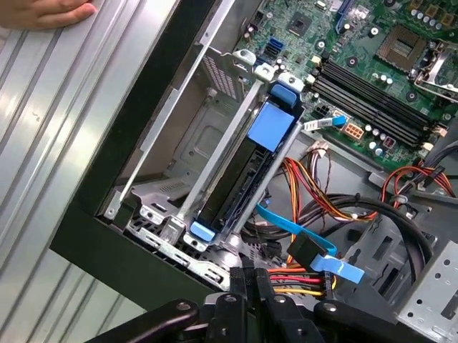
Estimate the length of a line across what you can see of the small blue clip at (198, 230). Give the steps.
Actual span ≈ 1.7 cm
Endpoints: (190, 225), (213, 238)
Span in pixels = sqrt((213 - 190)^2 + (238 - 225)^2) = 26 px
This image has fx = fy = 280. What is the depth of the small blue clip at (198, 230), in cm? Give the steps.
Distance = focal length * actual span / span in pixels = 280 * 1.7 / 26 = 18.3 cm
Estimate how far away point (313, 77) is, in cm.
29.4
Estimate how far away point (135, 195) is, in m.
0.193
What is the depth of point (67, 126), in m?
0.361
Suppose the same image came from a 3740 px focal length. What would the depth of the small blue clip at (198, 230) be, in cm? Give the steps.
Distance = focal length * actual span / span in pixels = 3740 * 1.7 / 26 = 244.5 cm
